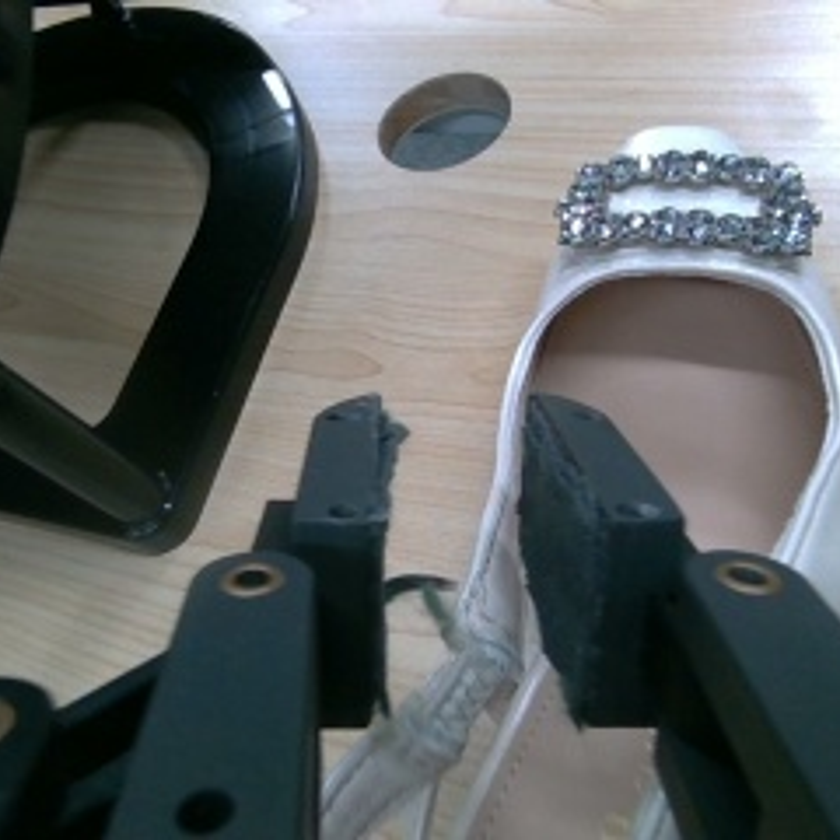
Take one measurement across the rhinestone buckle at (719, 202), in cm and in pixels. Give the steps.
Actual size ≈ 5.5 cm
Endpoints: (565, 196), (817, 206)
Apparent size = √((817 − 565)² + (206 − 196)²) = 252 px
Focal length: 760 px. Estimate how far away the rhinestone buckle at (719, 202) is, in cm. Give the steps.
Depth = focal length × actual size / apparent size = 760 × 5.5 / 252 = 16.6 cm
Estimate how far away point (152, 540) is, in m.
0.218
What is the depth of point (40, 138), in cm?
35.0
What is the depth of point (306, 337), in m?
0.247
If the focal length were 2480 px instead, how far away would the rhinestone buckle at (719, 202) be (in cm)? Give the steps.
Depth = focal length × actual size / apparent size = 2480 × 5.5 / 252 = 54.1 cm
